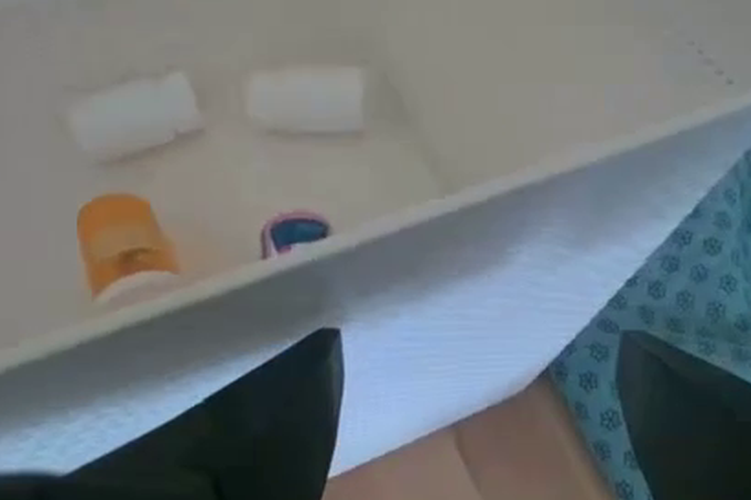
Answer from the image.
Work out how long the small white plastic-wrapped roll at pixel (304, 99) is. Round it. I'd guess 7 centimeters.
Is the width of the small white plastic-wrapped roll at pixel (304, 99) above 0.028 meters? yes
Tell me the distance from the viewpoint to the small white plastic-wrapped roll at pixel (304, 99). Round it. 35 centimeters or so.
